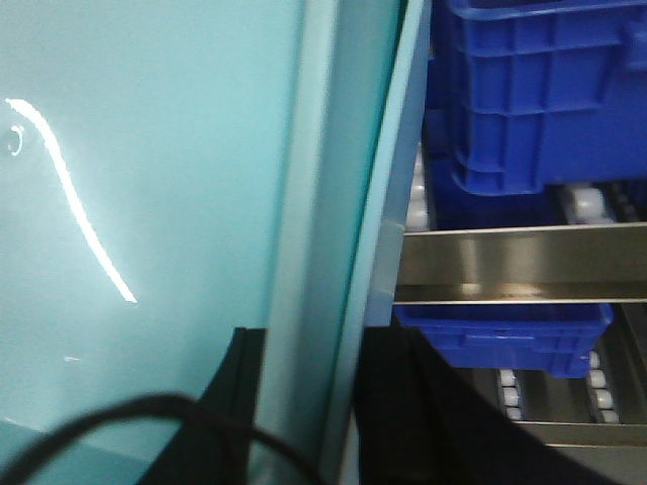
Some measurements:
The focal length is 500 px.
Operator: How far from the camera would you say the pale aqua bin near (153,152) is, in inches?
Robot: 7.8 inches.
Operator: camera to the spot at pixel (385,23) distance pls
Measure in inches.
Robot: 4.5 inches.
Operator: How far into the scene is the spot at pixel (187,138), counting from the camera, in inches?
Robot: 7.6 inches.
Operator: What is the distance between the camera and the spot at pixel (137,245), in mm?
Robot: 199 millimetres.
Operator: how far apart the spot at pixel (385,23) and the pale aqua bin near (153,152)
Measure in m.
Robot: 0.118 metres.
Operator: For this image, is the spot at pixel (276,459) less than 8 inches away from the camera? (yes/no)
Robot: Yes.
